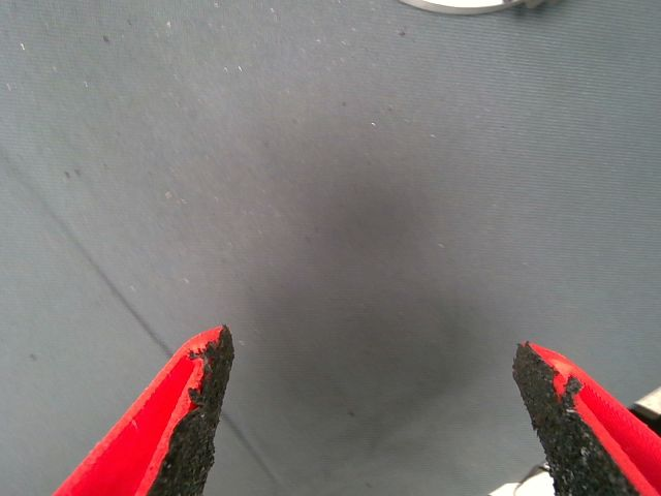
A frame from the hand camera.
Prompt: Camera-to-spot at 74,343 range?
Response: 15.6 cm

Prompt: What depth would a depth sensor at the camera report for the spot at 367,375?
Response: 17.3 cm

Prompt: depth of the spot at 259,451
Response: 17.5 cm

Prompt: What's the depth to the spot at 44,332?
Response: 15.4 cm

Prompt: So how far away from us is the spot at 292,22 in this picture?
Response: 14.1 cm

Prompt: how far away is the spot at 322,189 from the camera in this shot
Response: 15.4 cm

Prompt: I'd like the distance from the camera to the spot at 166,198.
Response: 14.8 cm

